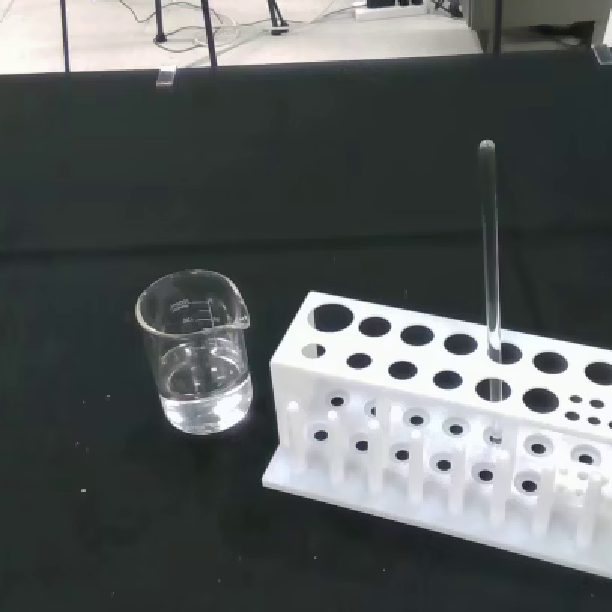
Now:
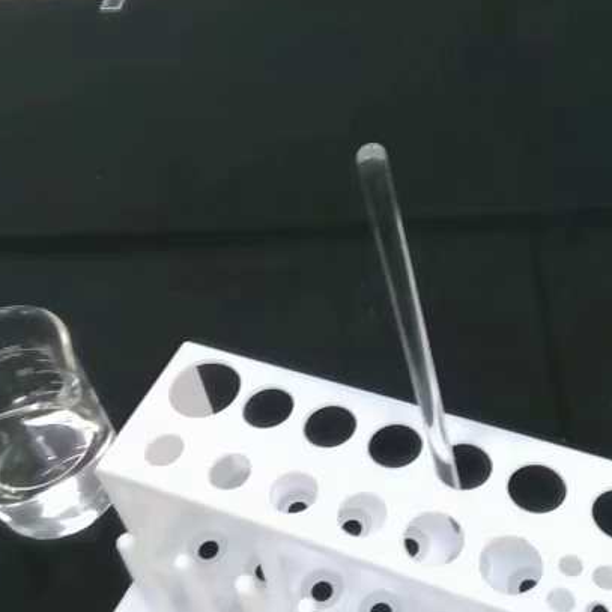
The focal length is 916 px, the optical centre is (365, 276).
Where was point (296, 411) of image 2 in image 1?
[394, 328]
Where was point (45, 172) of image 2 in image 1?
[143, 202]
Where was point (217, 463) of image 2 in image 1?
[349, 357]
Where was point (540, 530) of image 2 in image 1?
[555, 382]
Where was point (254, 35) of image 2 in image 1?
[286, 105]
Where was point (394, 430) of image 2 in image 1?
[458, 337]
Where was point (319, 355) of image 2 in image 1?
hidden
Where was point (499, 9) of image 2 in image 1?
[471, 90]
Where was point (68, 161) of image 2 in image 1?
[159, 194]
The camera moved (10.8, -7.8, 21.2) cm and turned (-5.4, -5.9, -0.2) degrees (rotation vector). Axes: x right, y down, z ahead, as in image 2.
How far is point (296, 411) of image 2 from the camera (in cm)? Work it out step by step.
Match in image 1: (394, 328)
Lens distortion: small
Without the rotation = (394, 328) rotated by (5.4, 5.9, 0.2) degrees = (489, 242)
Parallax in x = 489 - 296 = 193 px
Pixels from centre = 489 - 365 = 124 px
Depth = (focal length × move right - pixels from centre × move ahead) / parallax = (916 × 10.8 - 124 × 21.2) / 193 = (9892.8 - 2628.8) / 193 = 7264 / 193 = 37.6 cm
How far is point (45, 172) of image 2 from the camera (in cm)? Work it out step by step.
Match in image 1: (143, 202)
Lens distortion: small
Without the rotation = (143, 202) rotated by (5.4, 5.9, 0.2) degrees = (239, 116)
Parallax in x = 239 - 45 = 194 px
Pixels from centre = 239 - 365 = -126 px
Depth = (focal length × move right - pixels from centre × move ahead) / parallax = (916 × 10.8 - (-126) × 21.2) / 194 = (9892.8 - (-2671.2)) / 194 = 12564 / 194 = 64.8 cm
